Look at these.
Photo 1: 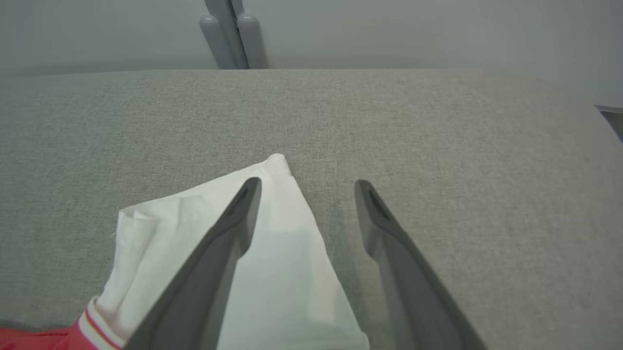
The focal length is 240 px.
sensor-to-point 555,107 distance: 20.3 cm
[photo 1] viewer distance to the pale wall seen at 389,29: 42.7 cm
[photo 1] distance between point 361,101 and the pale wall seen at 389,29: 31.7 cm
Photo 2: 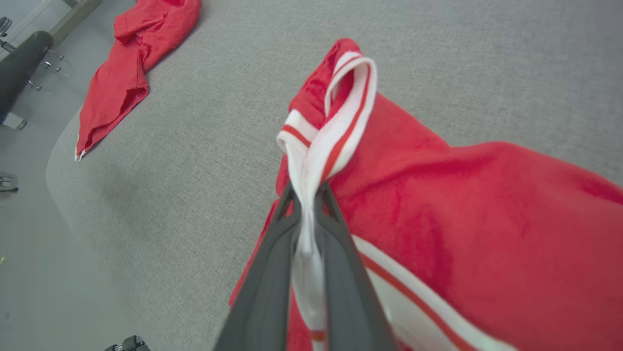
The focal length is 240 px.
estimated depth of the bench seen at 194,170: 22.2 cm
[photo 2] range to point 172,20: 33.0 cm
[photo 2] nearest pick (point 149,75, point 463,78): point 463,78
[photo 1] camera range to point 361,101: 20.2 cm
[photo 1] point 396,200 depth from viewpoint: 16.1 cm
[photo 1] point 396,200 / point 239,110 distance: 14.0 cm
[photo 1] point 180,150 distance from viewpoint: 17.7 cm
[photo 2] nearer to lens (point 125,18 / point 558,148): point 558,148
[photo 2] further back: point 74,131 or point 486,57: point 74,131
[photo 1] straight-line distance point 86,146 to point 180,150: 7.8 cm
